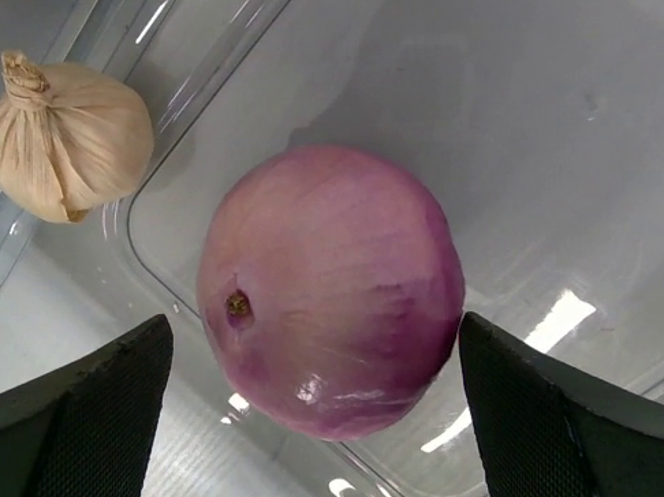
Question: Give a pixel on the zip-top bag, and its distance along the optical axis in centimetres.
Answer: I can't see the zip-top bag here.

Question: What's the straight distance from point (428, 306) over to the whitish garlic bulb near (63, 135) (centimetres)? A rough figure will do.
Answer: 10 centimeters

